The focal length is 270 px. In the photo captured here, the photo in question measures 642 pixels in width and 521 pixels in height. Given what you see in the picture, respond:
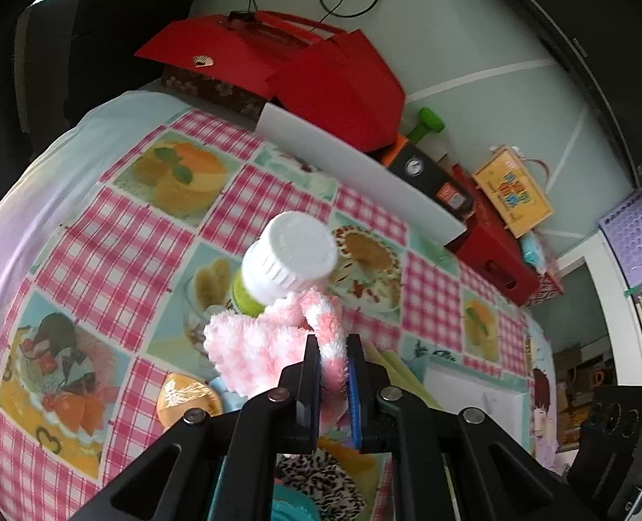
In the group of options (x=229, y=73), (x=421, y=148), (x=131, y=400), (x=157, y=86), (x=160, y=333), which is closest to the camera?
(x=131, y=400)

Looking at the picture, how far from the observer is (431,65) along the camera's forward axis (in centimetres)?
46.7

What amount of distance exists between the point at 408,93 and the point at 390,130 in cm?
27.8

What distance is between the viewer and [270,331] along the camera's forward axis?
142 millimetres

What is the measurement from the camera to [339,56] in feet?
1.112

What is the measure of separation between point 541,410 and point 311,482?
0.546 metres

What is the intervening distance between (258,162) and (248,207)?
0.246 feet

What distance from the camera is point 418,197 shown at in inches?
16.35

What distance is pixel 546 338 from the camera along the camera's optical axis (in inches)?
20.46

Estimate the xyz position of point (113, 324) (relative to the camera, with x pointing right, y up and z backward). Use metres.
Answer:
(-0.165, -0.048, -0.164)

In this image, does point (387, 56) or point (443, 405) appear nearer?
point (443, 405)

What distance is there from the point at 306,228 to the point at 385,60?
56.6 cm

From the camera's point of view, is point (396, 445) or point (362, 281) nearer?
point (396, 445)

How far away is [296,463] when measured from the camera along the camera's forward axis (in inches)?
6.46

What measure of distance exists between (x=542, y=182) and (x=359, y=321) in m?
0.678

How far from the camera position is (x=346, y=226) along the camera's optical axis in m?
0.335

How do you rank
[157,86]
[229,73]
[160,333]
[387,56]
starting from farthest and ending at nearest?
[387,56]
[157,86]
[229,73]
[160,333]

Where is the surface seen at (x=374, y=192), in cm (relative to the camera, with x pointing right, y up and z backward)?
(8.5, 11.0, -42.1)

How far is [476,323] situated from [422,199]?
0.222 meters

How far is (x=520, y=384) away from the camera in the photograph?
0.368 m

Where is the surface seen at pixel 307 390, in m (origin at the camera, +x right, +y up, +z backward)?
(-0.004, -0.041, -0.079)

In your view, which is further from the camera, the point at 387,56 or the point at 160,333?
the point at 387,56

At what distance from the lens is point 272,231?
0.158 meters
